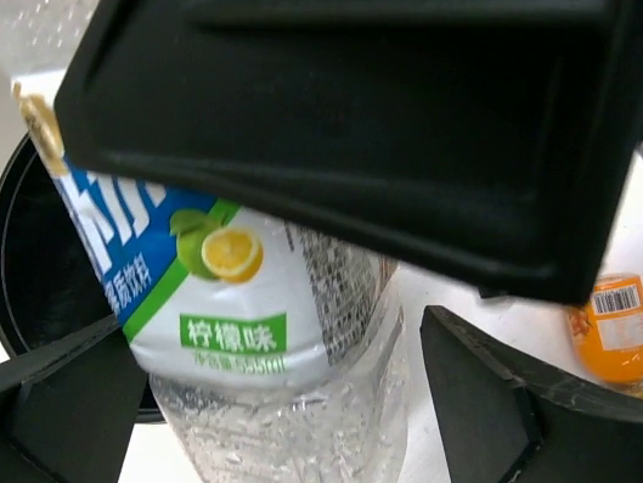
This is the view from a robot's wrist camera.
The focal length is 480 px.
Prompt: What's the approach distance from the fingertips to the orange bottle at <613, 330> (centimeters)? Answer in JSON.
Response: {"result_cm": 12.7}

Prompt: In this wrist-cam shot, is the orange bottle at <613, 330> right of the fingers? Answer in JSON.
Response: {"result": true}

